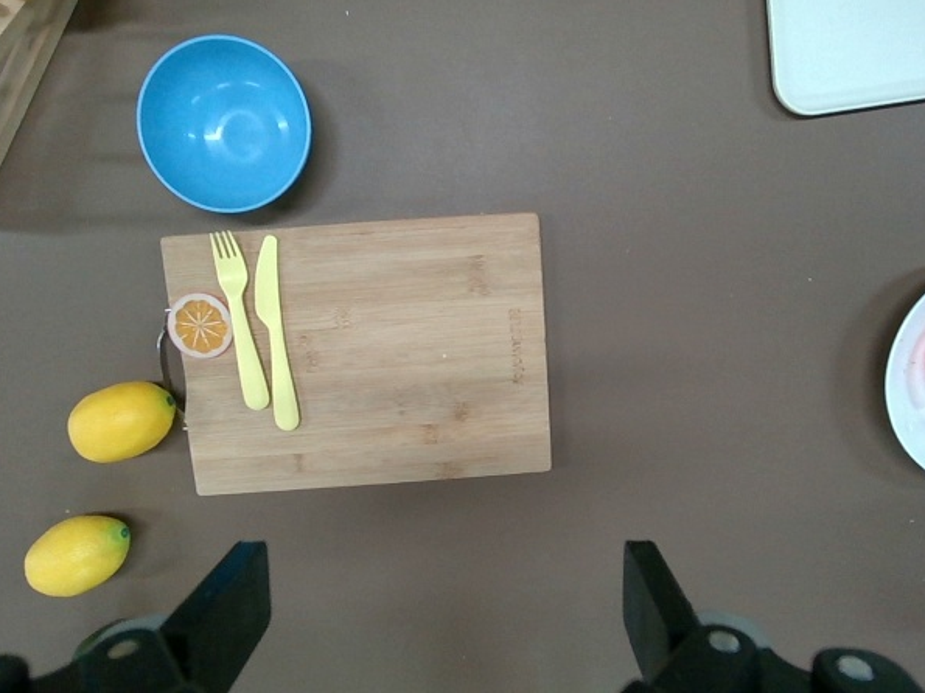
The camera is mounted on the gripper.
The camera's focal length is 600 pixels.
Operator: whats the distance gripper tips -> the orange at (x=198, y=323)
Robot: Estimated at 438 millimetres.
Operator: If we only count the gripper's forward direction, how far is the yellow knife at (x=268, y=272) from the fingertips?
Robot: Still 365 millimetres.
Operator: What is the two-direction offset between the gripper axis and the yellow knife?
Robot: 179 millimetres left and 78 millimetres up should do it.
